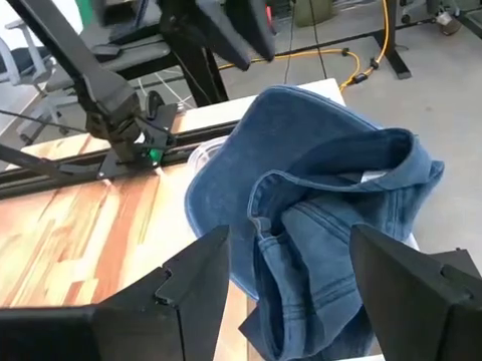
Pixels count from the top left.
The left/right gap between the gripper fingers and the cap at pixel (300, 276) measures 0.7 inches right.
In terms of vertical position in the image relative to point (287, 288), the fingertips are further up.
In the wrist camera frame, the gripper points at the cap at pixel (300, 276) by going down.
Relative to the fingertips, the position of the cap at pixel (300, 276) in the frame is lower.
